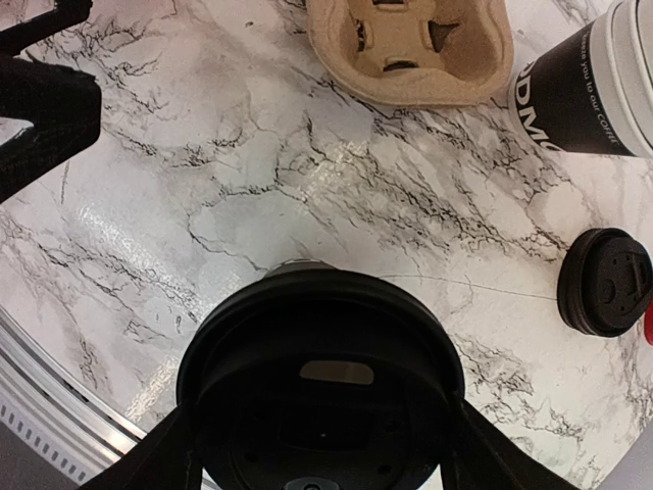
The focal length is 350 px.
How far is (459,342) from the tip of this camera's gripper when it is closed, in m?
0.173

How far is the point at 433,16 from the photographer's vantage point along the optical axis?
0.175 metres

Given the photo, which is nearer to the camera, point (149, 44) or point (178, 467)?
point (178, 467)

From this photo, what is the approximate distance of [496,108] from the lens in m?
0.212

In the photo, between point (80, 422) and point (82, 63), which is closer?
point (82, 63)

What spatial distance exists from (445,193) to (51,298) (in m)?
0.283

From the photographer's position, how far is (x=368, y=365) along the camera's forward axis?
0.252ft

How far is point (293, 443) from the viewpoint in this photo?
0.083 m

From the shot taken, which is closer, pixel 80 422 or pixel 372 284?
pixel 372 284

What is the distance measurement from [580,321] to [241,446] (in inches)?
10.37

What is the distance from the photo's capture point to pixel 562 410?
259 mm

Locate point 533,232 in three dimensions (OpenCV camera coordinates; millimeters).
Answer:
(159, -7, 227)

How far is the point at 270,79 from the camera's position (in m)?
0.197

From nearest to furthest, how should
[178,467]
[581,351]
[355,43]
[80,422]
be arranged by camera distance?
1. [178,467]
2. [355,43]
3. [80,422]
4. [581,351]

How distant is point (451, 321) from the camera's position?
9.05 inches

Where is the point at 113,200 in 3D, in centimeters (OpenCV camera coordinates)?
(-13.0, -2.6, 19.7)

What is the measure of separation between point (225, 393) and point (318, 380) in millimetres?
23

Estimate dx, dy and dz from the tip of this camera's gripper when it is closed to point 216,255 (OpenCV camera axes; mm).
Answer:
(-63, -44, 115)

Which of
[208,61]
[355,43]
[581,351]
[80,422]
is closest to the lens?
[355,43]

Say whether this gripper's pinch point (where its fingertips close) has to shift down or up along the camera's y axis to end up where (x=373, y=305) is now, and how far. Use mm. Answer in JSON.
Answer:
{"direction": "up", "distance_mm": 36}

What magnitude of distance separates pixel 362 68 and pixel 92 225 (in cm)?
19.3

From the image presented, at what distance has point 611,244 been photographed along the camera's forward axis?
20.2 cm

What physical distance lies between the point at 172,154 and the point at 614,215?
13.99 inches

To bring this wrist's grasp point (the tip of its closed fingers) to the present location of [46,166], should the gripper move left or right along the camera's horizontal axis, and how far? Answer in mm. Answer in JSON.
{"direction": "left", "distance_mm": 59}

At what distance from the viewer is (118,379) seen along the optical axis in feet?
0.699

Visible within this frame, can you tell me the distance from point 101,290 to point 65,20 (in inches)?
6.57

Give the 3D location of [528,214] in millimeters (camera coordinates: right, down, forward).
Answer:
(153, -20, 225)
